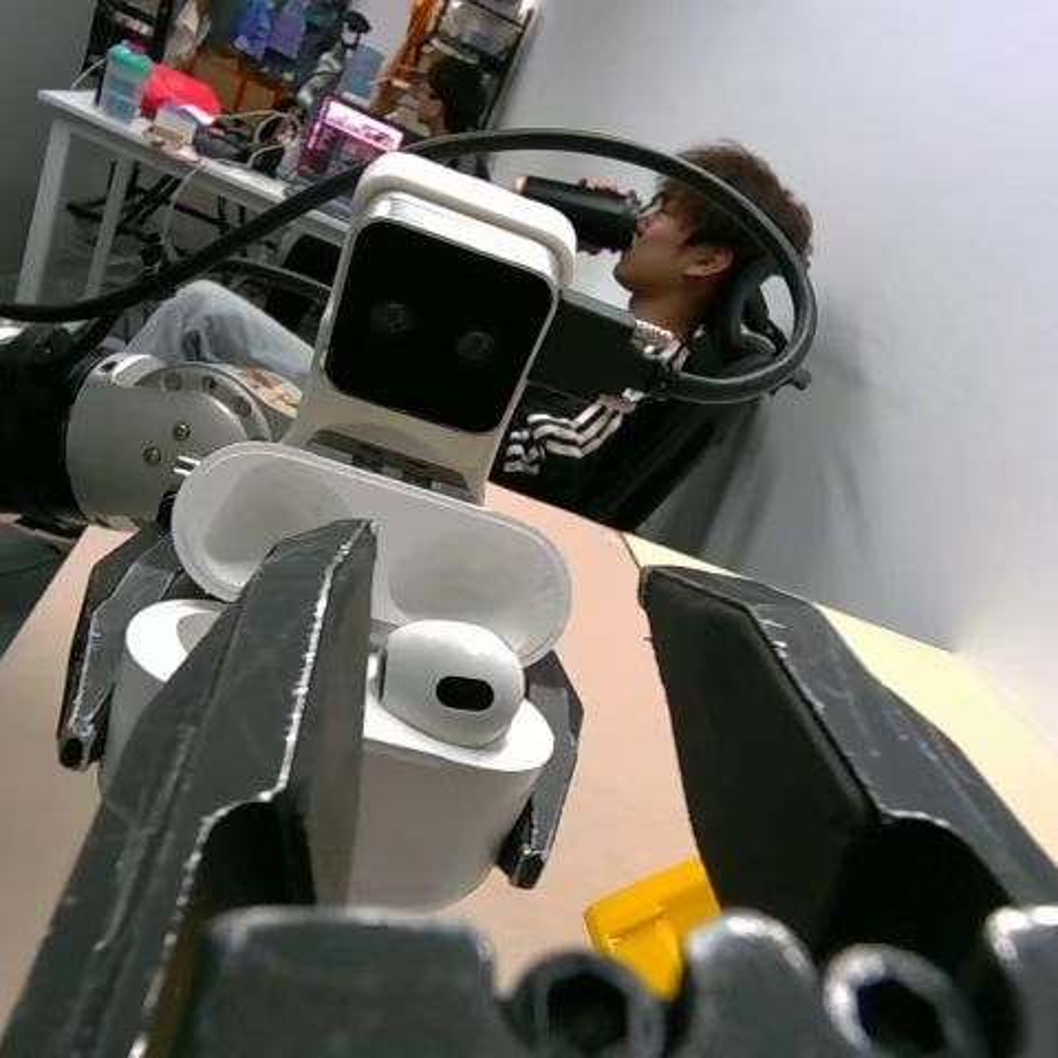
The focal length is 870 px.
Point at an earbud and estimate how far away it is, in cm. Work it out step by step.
Pixel: (452, 682)
Edge pixels: (384, 645), (516, 711)
Apparent size = sqrt((516 - 384)^2 + (711 - 645)^2) = 148 px
Physical size: about 1.9 cm
Depth = focal length * physical size / apparent size = 870 * 1.9 / 148 = 11.2 cm
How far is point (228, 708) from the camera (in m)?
0.061
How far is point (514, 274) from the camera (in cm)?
15.6
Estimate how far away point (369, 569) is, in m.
0.090
